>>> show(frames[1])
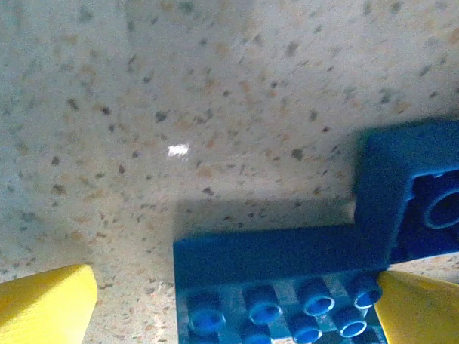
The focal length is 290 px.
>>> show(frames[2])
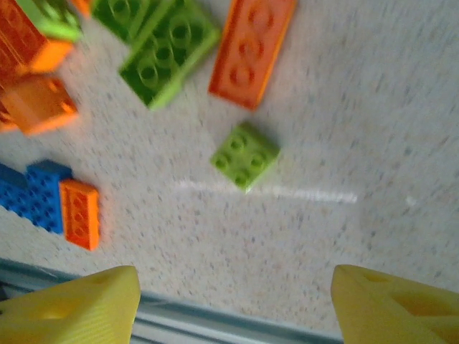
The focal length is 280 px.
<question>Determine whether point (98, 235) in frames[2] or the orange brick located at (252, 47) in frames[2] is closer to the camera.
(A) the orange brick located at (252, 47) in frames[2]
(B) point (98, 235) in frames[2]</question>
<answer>(A) the orange brick located at (252, 47) in frames[2]</answer>
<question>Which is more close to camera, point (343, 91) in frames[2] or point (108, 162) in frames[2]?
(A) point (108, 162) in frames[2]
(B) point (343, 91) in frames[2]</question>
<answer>(B) point (343, 91) in frames[2]</answer>
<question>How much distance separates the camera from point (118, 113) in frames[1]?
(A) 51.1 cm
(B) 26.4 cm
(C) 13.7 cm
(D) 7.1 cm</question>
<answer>(D) 7.1 cm</answer>
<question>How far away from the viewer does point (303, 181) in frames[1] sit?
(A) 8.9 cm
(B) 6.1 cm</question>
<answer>(A) 8.9 cm</answer>
